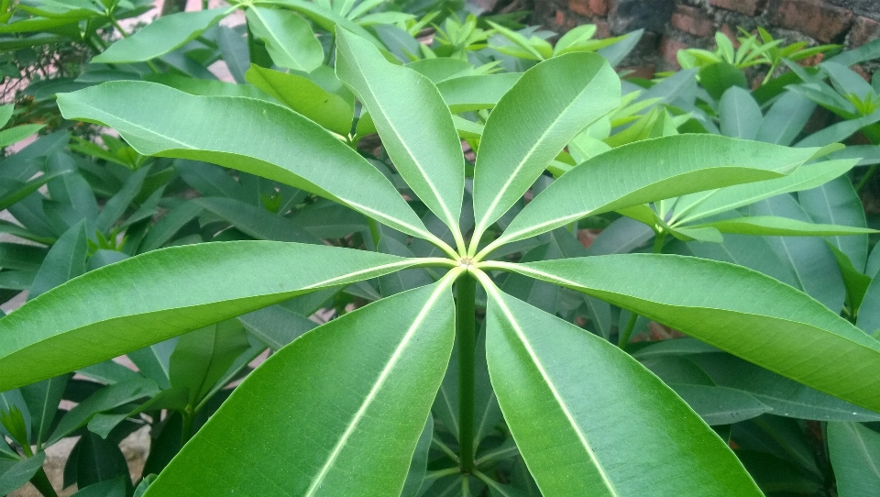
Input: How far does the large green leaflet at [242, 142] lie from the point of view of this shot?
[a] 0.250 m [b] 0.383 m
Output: [a]
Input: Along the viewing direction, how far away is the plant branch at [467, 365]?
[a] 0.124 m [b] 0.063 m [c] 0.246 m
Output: [c]
